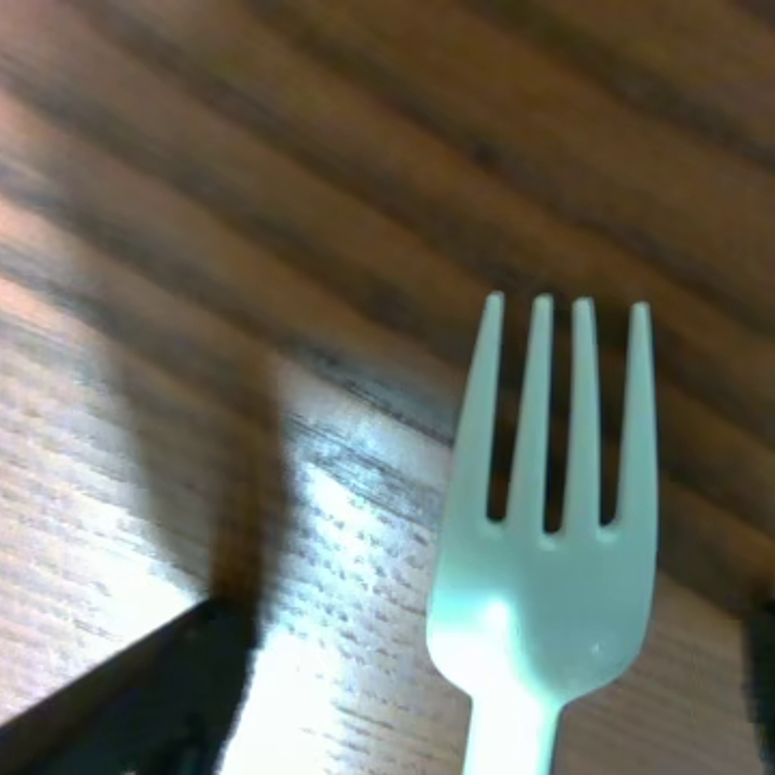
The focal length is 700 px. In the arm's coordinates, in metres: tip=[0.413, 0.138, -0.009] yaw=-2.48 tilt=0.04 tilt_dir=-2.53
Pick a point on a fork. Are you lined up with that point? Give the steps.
Fork: pixel (543, 550)
Going straight down, the gripper lands at: (482, 637)
Error right in the picture ≈ 0.006 m
Error up in the picture ≈ 0.024 m
Picture right, in the arm's axes = (cos(yaw), sin(yaw)) = (cos(-2.48), sin(-2.48)) = (-0.789, -0.614)
Picture up, in the arm's axes = (-sin(yaw), cos(yaw)) = (0.614, -0.789)
Move = error right · picture right + error up · picture up = 0.006 · (-0.789, -0.614) + 0.024 · (0.614, -0.789) = (0.010, -0.023) m
Goal = tip + move = (0.413, 0.138) + (0.010, -0.023) = (0.423, 0.115) m
Length of the move = √(0.010² + (-0.023)²) = 0.025 m
Lined up (within 0.02 m)? 0.025 ≥ 0.02, so no
